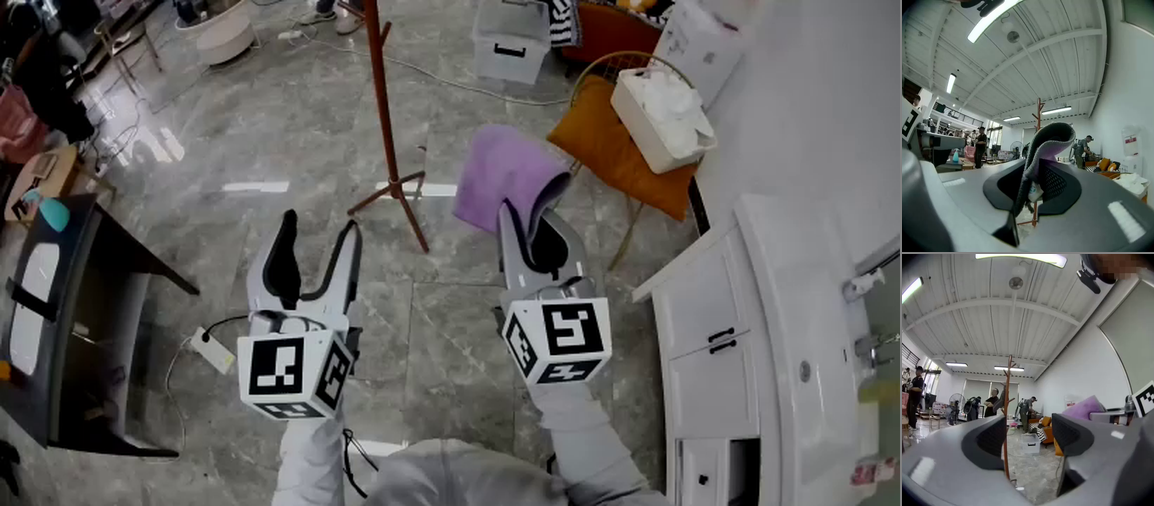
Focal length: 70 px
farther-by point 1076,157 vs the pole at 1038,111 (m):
1.27
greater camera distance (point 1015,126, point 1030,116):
point 1015,126
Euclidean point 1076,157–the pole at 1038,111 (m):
2.34
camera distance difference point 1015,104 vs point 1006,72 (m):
1.47
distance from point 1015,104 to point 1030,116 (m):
1.36
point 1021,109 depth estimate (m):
3.37
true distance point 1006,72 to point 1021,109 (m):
1.84
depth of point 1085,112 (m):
3.21
